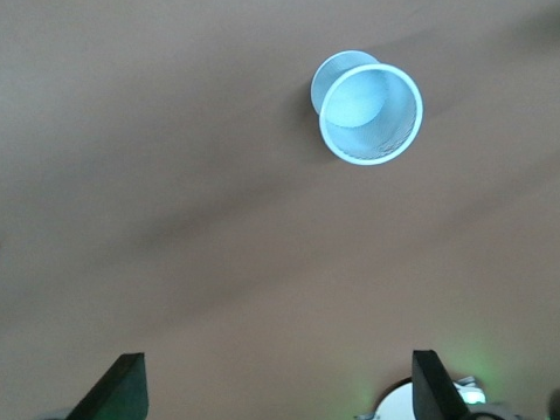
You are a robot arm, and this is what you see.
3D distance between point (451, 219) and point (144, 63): 387 mm.
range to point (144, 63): 448 mm.
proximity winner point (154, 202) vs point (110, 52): Point (110, 52).
